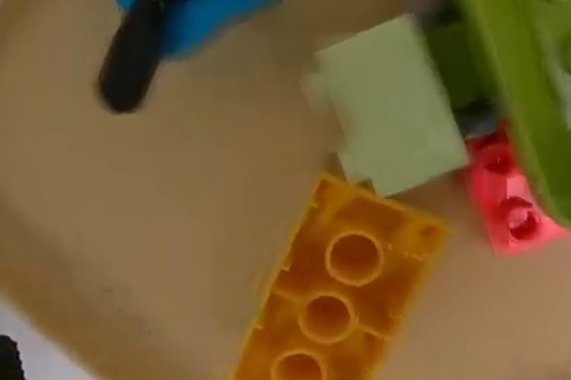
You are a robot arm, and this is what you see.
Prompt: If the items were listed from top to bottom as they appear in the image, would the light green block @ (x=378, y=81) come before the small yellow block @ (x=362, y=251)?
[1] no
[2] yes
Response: [2] yes

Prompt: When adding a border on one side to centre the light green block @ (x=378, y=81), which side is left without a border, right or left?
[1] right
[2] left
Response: [2] left

